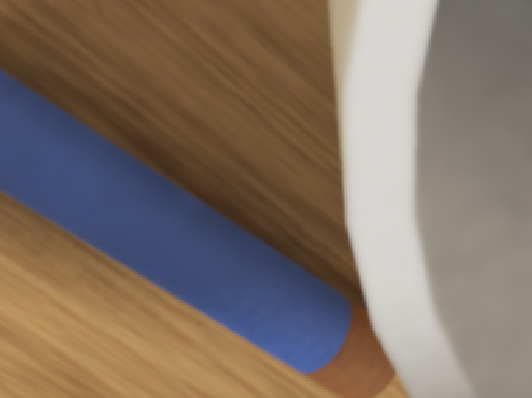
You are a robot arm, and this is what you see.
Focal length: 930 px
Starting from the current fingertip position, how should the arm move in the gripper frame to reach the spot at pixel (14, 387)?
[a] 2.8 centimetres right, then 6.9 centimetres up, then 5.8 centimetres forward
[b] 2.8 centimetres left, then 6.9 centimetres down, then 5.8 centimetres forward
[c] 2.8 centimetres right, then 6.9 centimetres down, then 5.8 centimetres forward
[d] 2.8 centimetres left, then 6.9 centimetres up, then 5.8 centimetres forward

b

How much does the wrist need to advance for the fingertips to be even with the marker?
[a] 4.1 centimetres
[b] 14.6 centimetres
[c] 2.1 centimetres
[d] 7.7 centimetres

a

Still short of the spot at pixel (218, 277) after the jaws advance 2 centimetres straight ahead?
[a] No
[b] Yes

b

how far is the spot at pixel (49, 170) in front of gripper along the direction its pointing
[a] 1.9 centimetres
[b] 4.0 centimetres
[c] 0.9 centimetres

b

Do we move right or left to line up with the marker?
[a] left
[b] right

a

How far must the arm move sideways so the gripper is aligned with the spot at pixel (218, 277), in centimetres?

1.0 centimetres right

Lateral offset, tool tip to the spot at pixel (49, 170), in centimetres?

1.6 centimetres left

